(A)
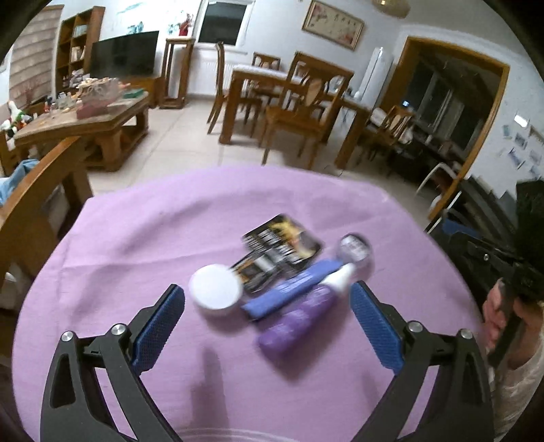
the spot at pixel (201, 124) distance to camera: 225 centimeters
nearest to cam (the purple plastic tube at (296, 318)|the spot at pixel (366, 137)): The purple plastic tube at (296, 318)
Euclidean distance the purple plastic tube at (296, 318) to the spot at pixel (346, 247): 11 centimeters
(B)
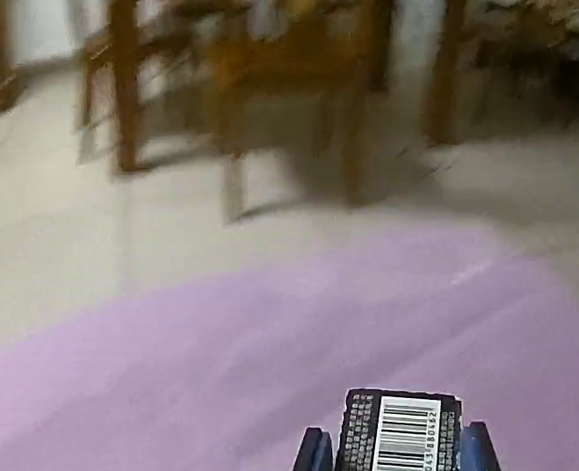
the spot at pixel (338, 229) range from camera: 177 centimeters
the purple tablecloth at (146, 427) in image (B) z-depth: 23 centimeters
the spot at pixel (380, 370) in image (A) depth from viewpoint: 13 centimeters
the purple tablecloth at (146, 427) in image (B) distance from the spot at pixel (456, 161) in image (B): 221 centimeters
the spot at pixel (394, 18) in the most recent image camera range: 285 centimeters
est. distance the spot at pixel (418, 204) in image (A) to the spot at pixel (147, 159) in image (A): 322 centimeters
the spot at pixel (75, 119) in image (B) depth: 265 centimeters
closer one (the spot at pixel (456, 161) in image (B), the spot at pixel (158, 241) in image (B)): The spot at pixel (158, 241) in image (B)
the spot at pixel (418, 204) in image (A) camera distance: 234 centimeters
